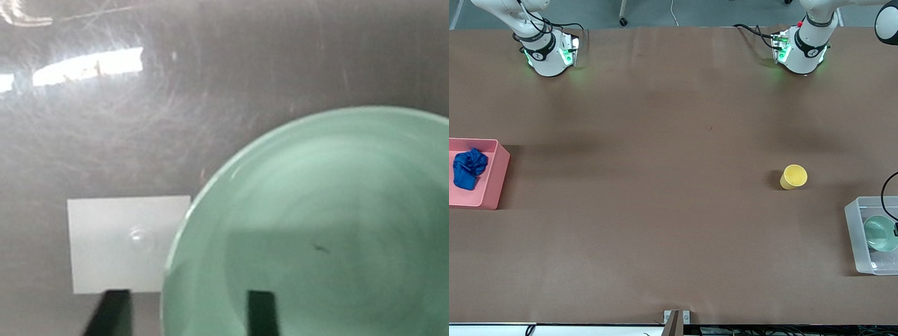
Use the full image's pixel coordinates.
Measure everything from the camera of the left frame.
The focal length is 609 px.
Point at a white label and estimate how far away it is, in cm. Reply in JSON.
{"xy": [118, 242], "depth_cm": 22.1}
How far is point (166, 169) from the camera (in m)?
0.218
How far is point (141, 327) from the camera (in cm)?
22.4
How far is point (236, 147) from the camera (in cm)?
21.6
